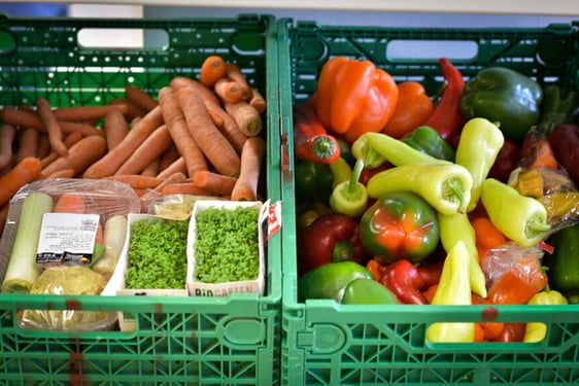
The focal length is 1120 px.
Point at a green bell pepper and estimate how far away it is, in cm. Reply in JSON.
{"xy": [503, 100], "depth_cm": 138.0}
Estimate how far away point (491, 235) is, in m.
1.254
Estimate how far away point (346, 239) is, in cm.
129.7
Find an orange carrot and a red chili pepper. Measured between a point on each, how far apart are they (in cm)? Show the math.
Orange carrot: at (181, 132), depth ≈ 141.9 cm
Red chili pepper: at (448, 103), depth ≈ 142.5 cm
Gap in the image plane ≈ 34.1 cm
Depth gap = 142.5 − 141.9 = 0.6 cm
Distance = √(gap in the image plane² + depth gap²) = √(34.1² + 0.6²) = 34.1 cm
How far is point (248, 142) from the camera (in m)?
1.370
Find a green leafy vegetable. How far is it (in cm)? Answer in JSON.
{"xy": [227, 245], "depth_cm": 116.0}
